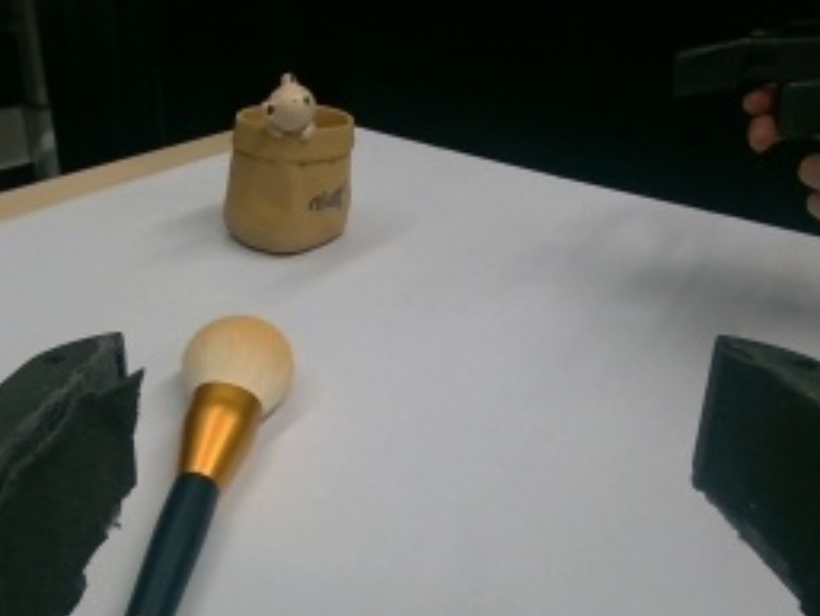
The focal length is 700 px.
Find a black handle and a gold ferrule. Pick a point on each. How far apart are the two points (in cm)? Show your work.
Black handle: at (186, 512), depth ≈ 22.8 cm
Gold ferrule: at (224, 413), depth ≈ 26.5 cm
Offset across the image ≈ 2.9 cm
Depth offset = 26.5 - 22.8 = 3.7 cm
Total distance = sqrt(offset across the image^2 + depth offset^2) = sqrt(2.9^2 + 3.7^2) = 4.7 cm
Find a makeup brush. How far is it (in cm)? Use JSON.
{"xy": [237, 355], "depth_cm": 28.4}
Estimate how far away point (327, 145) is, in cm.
41.7
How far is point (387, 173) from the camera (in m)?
0.587
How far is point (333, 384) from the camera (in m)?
0.323
